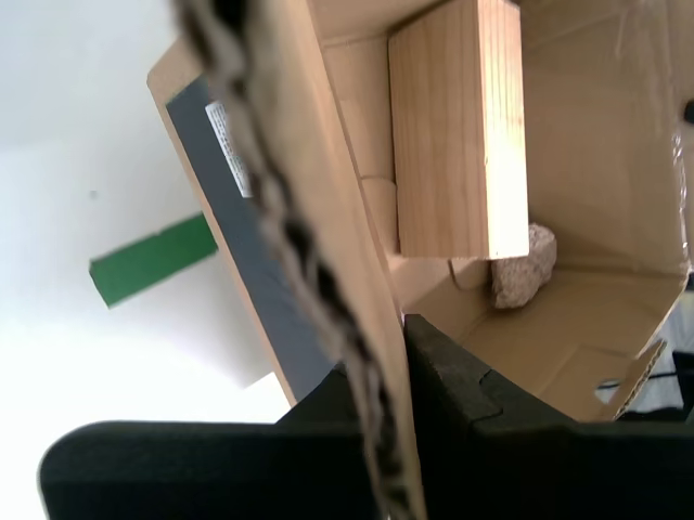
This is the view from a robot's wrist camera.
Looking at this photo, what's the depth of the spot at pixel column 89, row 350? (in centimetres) About 16.3 centimetres
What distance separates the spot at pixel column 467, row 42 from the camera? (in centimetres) About 19.3 centimetres
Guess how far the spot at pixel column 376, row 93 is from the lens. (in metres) About 0.232 metres
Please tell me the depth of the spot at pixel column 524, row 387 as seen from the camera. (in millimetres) About 219 millimetres
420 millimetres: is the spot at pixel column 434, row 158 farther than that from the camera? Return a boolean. False
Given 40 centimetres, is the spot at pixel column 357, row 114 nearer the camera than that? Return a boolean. True
